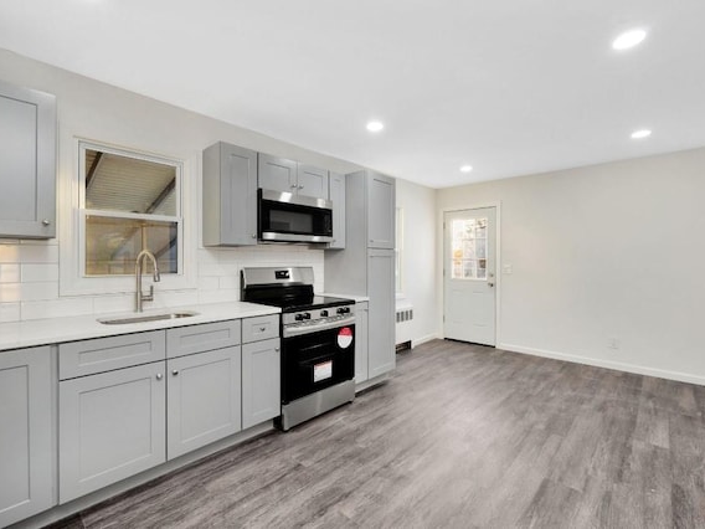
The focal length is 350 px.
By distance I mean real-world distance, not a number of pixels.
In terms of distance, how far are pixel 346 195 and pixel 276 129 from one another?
0.97 meters

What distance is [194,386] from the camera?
7.28ft

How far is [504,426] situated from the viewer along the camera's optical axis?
2.80 meters

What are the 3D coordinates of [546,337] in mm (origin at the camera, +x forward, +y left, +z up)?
(4692, -2646, -986)

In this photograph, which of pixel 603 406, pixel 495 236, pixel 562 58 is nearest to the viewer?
pixel 562 58

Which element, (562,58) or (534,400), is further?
(534,400)

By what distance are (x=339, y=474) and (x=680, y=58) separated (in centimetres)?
328

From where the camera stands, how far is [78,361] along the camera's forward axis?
1784mm

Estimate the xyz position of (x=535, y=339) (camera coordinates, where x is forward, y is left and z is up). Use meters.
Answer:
(4.80, -2.55, -1.04)

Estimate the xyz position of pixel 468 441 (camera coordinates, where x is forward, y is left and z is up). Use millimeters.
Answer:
(2567, -865, -1314)

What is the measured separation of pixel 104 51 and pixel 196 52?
540mm

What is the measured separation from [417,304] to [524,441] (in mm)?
2887

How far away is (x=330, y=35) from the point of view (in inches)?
75.4

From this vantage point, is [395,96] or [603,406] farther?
[603,406]

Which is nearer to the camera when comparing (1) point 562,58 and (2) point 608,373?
(1) point 562,58

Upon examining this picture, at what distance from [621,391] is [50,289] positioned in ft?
16.2

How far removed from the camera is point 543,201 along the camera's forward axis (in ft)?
15.4

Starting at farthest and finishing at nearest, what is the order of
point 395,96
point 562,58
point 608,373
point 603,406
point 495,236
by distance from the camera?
point 495,236 > point 608,373 > point 603,406 > point 395,96 > point 562,58

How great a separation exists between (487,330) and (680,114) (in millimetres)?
3340

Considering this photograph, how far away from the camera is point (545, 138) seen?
3.43 m

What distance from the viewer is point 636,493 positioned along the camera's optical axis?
6.57 ft

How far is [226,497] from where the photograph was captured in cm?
197

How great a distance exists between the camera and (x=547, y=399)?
3329mm
